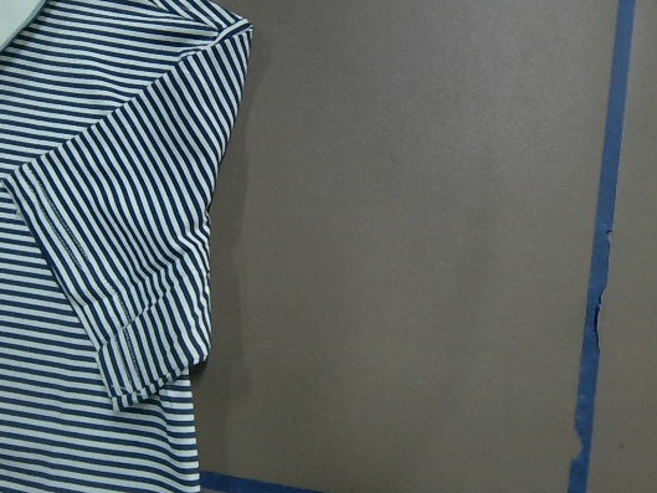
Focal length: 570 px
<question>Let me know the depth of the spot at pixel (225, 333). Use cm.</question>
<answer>34.0 centimeters.</answer>
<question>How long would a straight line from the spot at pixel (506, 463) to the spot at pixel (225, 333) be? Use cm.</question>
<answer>Just about 17.6 centimeters.</answer>
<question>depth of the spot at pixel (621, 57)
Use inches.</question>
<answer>I'd say 13.8 inches.</answer>
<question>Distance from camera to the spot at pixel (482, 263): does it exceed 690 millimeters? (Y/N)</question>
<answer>N</answer>
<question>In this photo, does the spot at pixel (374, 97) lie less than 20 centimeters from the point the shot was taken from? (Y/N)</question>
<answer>N</answer>
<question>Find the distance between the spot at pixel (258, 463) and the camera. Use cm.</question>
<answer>I'd say 32.8 centimeters.</answer>
